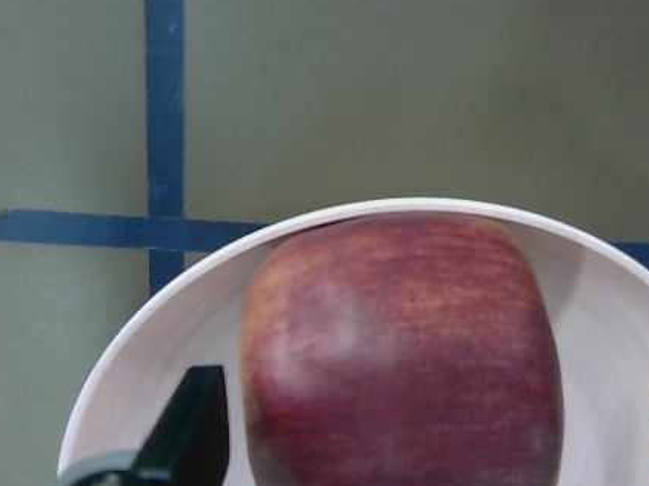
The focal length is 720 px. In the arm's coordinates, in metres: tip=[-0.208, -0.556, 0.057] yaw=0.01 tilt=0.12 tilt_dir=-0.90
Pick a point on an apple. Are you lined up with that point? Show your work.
Apple: at (402, 380)
Going straight down, the gripper lands at: (441, 383)
Gap right in the image ≈ -0.010 m
Gap up in the image ≈ 0.012 m
Image right, in the arm's axes = (cos(yaw), sin(yaw)) = (cos(0.01), sin(0.01)) = (1.000, 0.010)
Image up, in the arm's axes = (-sin(yaw), cos(yaw)) = (-0.010, 1.000)
Move = gap right · image right + gap up · image up = -0.010 · (1.000, 0.010) + 0.012 · (-0.010, 1.000) = (-0.010, 0.012) m
New position = tip + move = (-0.208, -0.556) + (-0.010, 0.012) = (-0.218, -0.544) m
Distance to move = √((-0.010)² + 0.012²) = 0.016 m
Lined up (within 0.02 m)? 0.016 < 0.02, so yes
